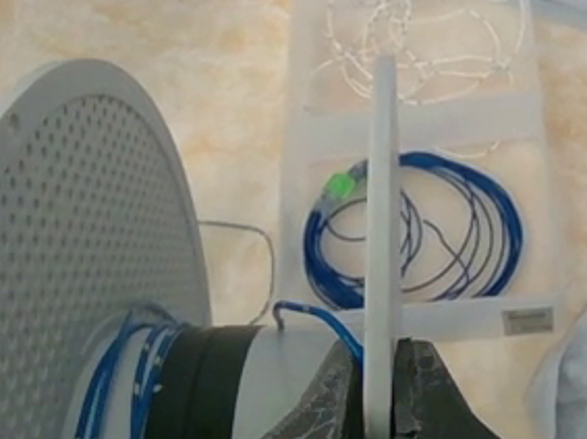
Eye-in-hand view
I need the actual distance from point <247, 174> to point <563, 369>, not the on-screen one.
[A] 0.275 metres
[B] 0.531 metres
A
Pick the farther one: point <359, 129> or point <61, 303>.
[A] point <359, 129>
[B] point <61, 303>
A
Of point <193, 311> and point <569, 77>, which is a longer way from the camera?
[A] point <569, 77>
[B] point <193, 311>
A
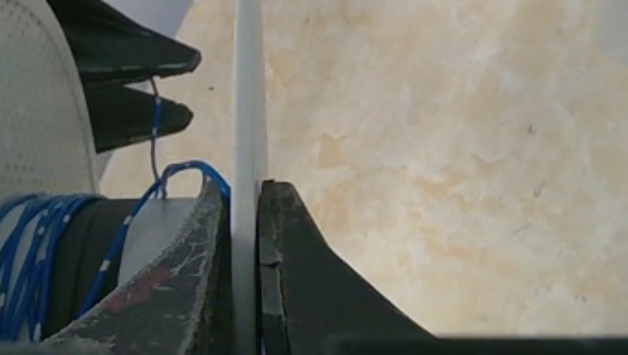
I need the actual distance from point <0, 234> to point <481, 135>, not the on-screen one.
[A] 0.372 metres
[B] 0.211 metres
A
Pick the farther one: point <404, 219> or point <547, 171>.
[A] point <404, 219>
[B] point <547, 171>
A
Of point <6, 124> and point <481, 135>, which is a longer way from the camera?
[A] point <6, 124>
[B] point <481, 135>
B
